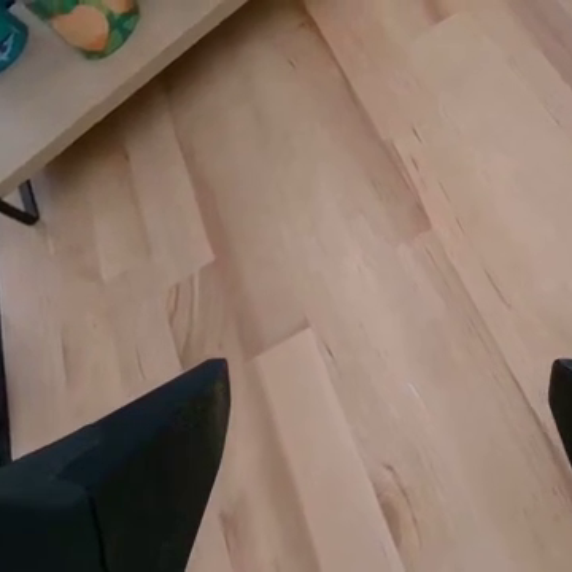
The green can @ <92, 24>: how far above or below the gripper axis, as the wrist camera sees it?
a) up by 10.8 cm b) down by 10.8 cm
a
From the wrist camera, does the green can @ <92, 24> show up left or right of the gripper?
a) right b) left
b
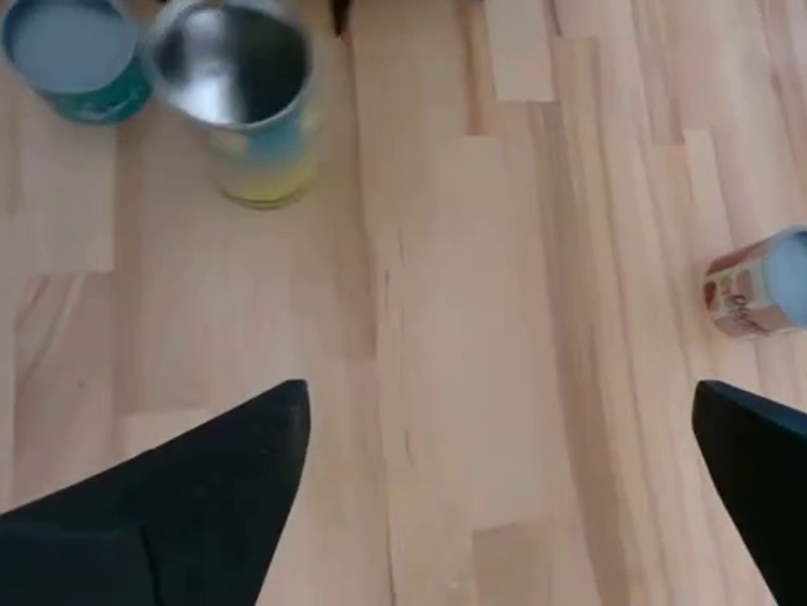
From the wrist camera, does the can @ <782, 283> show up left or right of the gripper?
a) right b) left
a
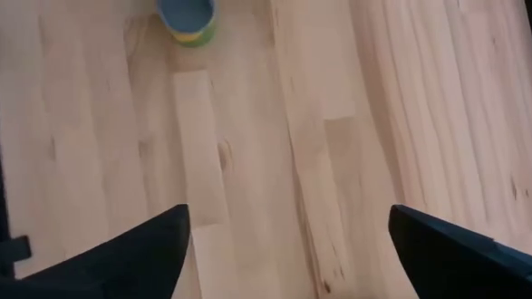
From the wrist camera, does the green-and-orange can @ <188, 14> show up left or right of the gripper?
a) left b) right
a
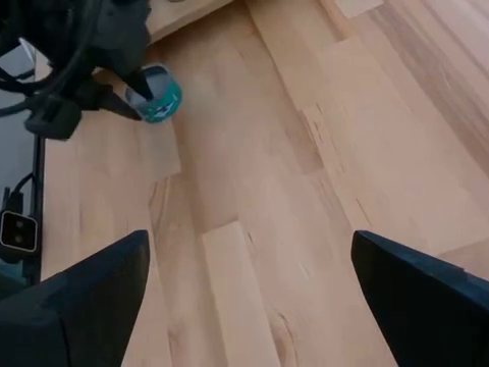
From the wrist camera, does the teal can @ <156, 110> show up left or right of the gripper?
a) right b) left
b
